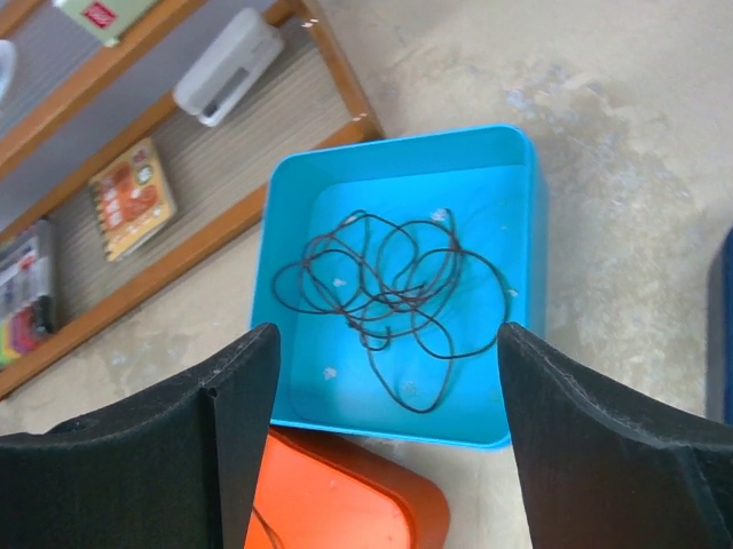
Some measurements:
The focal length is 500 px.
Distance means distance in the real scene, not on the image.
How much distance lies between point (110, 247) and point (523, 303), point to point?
~15.3in
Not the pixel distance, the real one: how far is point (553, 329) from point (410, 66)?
~9.4in
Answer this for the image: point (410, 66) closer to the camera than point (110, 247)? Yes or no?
Yes
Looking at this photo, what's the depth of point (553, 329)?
~11.8in
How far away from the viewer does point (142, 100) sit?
~20.6in
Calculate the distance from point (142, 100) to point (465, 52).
~13.3in
